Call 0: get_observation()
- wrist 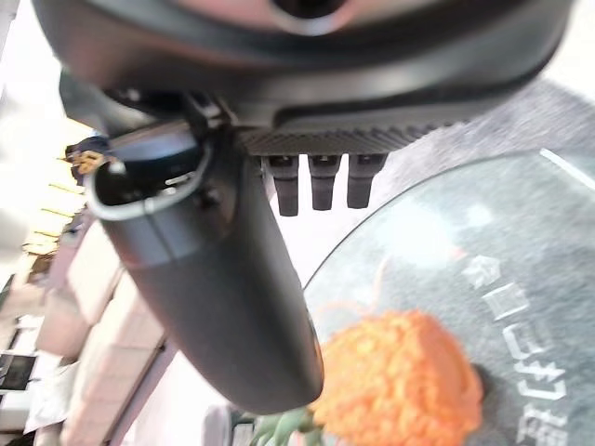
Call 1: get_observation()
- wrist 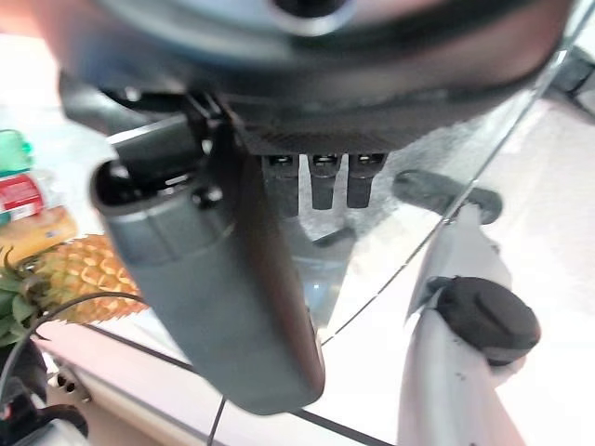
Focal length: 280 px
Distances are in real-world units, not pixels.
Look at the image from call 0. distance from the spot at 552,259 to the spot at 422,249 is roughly 3.2 inches
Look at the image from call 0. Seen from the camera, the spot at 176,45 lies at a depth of 1.5 inches.
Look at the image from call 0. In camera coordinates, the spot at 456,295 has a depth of 7.8 inches.
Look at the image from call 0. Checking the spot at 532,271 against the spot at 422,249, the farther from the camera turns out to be the spot at 422,249.
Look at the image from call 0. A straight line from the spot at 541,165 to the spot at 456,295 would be 3.9 inches long.
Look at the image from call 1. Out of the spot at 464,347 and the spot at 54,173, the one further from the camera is the spot at 54,173.
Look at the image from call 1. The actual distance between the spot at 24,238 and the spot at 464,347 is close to 21.0 inches.
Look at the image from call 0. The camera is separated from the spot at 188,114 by 1.9 inches.
